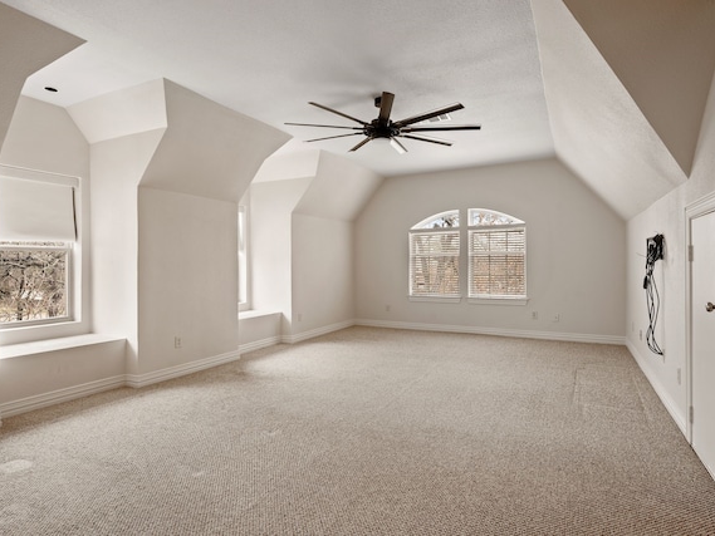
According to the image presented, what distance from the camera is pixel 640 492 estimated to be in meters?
2.41

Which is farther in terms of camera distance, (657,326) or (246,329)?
(246,329)

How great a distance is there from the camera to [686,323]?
10.1 feet

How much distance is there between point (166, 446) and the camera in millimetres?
3045

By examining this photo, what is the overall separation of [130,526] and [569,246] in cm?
666

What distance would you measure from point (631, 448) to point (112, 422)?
3.88 m

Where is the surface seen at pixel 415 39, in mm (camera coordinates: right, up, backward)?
(414, 1638, -3120)

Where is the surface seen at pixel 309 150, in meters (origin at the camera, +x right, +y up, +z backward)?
(-0.70, 1.74, -6.41)

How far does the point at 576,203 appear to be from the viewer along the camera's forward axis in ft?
22.1

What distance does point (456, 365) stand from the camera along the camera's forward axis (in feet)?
17.3

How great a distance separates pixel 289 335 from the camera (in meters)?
6.89

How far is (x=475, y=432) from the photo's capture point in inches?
129

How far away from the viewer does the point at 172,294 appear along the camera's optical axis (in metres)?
4.83

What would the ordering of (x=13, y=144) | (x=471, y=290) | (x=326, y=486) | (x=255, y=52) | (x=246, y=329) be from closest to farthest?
1. (x=326, y=486)
2. (x=255, y=52)
3. (x=13, y=144)
4. (x=246, y=329)
5. (x=471, y=290)

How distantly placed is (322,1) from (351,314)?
6.43m

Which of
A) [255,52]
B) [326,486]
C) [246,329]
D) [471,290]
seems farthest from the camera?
[471,290]

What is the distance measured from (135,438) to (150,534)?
51.3 inches

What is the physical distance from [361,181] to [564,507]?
6158mm

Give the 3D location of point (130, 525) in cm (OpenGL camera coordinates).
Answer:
(-111, -126, -212)

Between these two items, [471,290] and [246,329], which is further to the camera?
[471,290]

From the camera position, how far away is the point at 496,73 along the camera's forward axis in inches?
146

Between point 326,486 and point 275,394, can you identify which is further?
point 275,394

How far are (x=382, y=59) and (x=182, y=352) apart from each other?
3.72 meters
